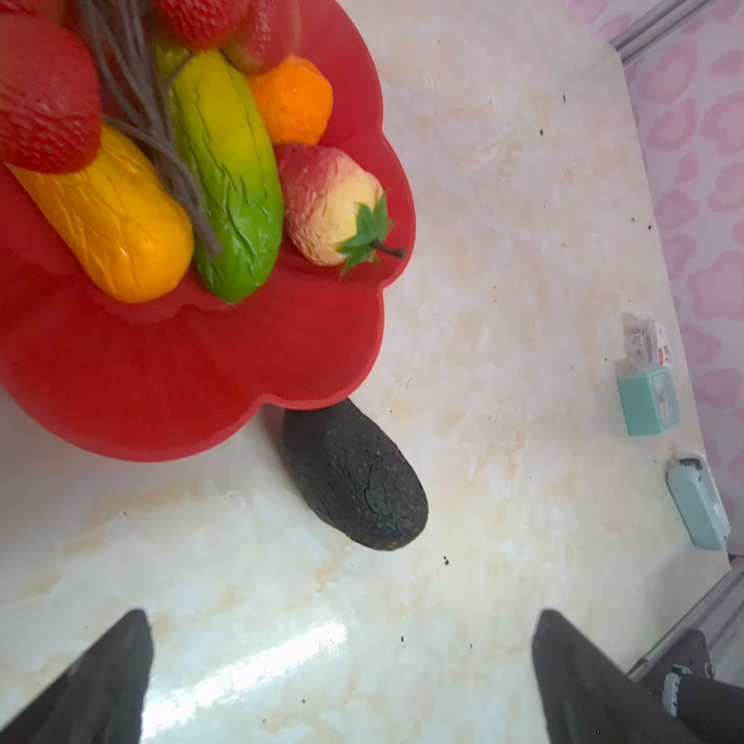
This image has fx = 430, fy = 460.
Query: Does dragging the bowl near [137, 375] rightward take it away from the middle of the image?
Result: no
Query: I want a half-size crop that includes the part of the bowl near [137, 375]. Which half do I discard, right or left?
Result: right
